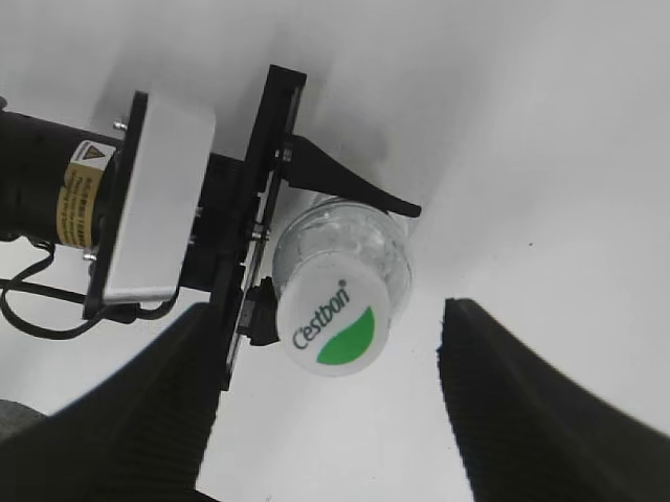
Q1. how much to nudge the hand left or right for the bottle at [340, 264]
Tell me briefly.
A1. Close to 3mm to the right.

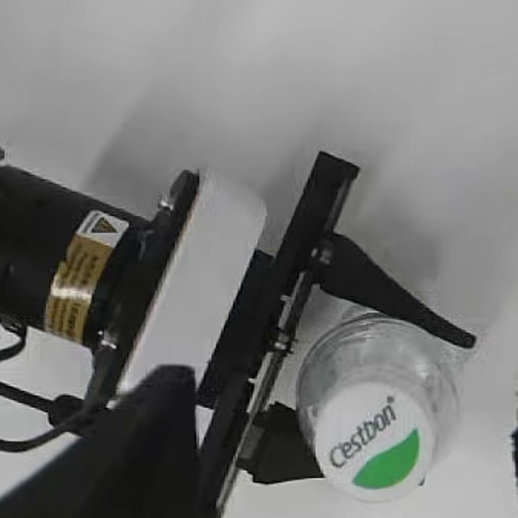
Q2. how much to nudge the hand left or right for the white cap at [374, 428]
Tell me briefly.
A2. Close to 4mm to the right.

